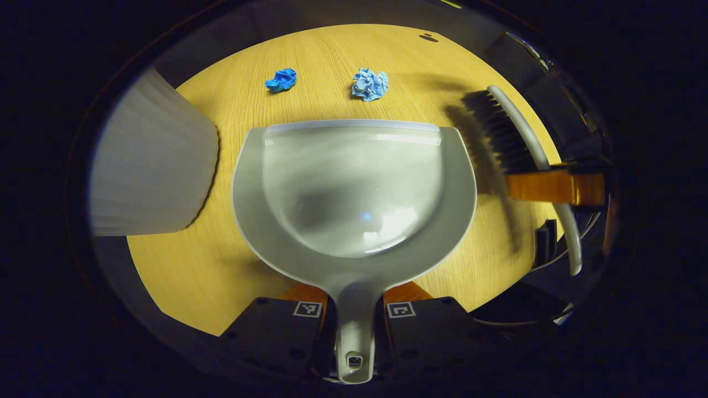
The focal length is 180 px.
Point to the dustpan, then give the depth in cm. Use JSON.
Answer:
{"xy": [354, 187], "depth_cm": 15.0}

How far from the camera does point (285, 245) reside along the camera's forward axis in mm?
131

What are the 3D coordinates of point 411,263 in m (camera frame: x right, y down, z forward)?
(0.042, 0.051, 0.117)

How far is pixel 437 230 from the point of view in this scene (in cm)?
13.2

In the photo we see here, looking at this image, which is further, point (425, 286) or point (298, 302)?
point (425, 286)

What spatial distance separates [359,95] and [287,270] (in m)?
0.222

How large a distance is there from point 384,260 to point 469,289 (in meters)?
0.145

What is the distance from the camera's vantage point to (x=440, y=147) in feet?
0.490

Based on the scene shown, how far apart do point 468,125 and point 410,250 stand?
8.39 inches

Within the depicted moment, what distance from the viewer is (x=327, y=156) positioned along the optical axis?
5.90 inches

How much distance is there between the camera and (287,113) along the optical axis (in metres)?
0.188

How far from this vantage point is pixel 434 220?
141 mm

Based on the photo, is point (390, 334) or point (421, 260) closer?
point (390, 334)

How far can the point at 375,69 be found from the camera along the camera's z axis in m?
0.200

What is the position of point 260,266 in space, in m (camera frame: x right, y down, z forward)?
(-0.100, 0.079, 0.161)

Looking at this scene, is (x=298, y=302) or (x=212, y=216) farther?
(x=212, y=216)

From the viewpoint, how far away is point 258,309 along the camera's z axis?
0.214 feet

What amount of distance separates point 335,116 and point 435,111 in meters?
0.134
